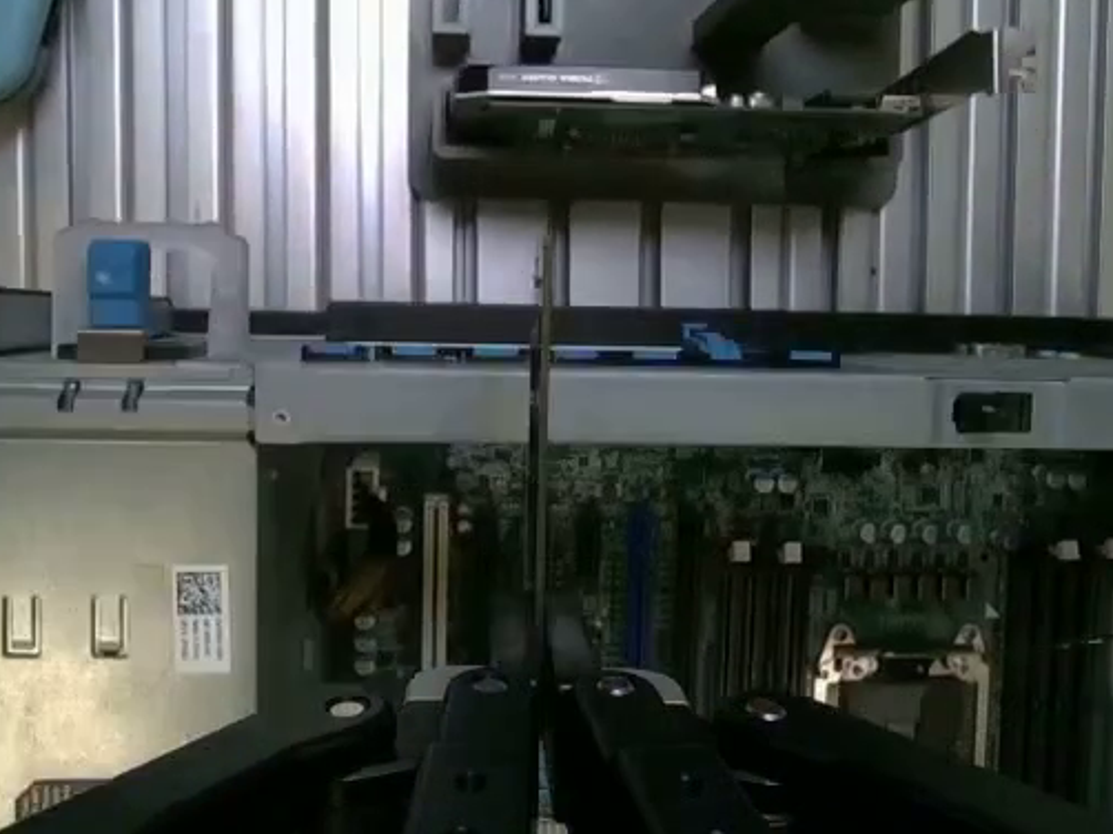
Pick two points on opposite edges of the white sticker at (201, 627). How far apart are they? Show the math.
Physical span ≈ 2.5 cm
Opposite edges: (201, 566), (201, 673)
Apparent span = 673 - 566 = 107 px
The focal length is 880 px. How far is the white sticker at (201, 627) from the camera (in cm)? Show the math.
Depth = focal length * physical span / apparent span = 880 * 2.5 / 107 = 20.6 cm
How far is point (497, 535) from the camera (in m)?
0.35
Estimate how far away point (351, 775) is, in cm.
9.5
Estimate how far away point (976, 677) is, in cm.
36.3
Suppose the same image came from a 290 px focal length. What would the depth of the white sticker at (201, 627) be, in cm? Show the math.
Depth = focal length * physical span / apparent span = 290 * 2.5 / 107 = 6.8 cm
